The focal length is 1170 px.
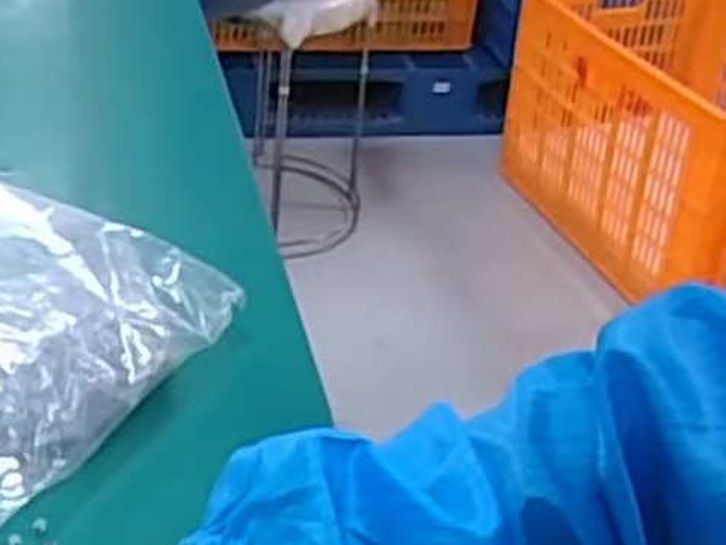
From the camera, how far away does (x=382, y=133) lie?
8.321ft

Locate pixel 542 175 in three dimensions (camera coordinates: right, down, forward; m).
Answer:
(0.351, -0.191, 2.316)

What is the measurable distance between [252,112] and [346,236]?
46.1 centimetres

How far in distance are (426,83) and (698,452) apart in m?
2.182

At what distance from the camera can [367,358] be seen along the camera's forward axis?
6.470 ft

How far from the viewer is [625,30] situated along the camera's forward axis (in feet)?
7.640

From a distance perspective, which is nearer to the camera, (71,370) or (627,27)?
(71,370)

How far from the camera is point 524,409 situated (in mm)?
397

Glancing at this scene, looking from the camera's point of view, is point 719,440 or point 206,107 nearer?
point 719,440

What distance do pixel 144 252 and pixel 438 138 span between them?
2.029m

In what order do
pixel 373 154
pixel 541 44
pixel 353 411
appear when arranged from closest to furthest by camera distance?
pixel 353 411
pixel 541 44
pixel 373 154

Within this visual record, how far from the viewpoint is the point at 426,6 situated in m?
2.555

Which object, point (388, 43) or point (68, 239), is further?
point (388, 43)

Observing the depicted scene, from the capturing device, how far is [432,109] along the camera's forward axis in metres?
2.503

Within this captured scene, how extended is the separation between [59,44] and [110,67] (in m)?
0.050

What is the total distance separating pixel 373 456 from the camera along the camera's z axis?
0.369m

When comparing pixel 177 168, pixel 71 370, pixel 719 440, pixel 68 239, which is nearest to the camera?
pixel 719 440

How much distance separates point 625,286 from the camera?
212.6cm

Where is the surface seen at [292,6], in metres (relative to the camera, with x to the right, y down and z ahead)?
(-0.114, -0.427, 1.853)

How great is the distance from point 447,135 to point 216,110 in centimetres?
167.6

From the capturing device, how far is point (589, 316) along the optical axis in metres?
2.108

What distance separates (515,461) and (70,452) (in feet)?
0.693

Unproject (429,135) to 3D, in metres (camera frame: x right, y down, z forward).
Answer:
(0.145, -0.303, 2.570)
